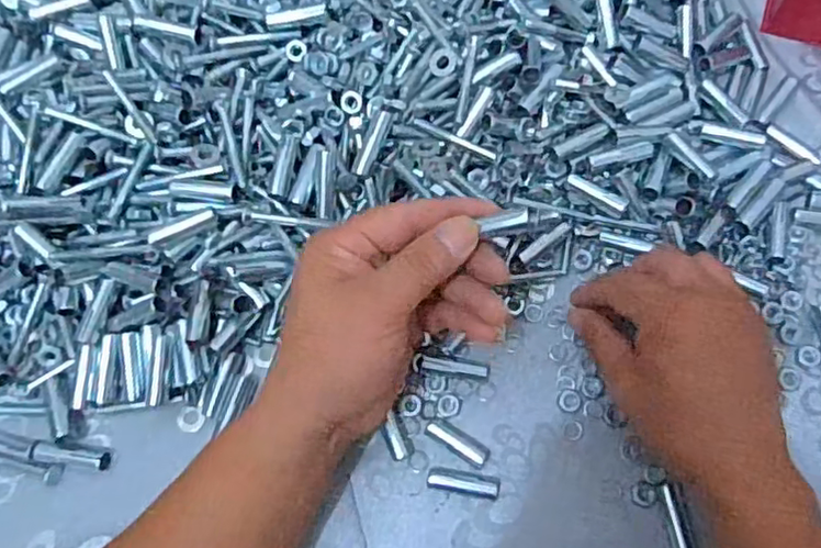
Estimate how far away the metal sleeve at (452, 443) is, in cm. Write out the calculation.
Edge pixels: (427, 422), (487, 462)
True span: about 4.1 cm
Span in pixels = sqrt((487 - 427)^2 + (462 - 422)^2) = 72 px
Focal length: about 680 px
Distance from the camera = focal length * true span / span in pixels = 680 * 4.1 / 72 = 38.7 cm
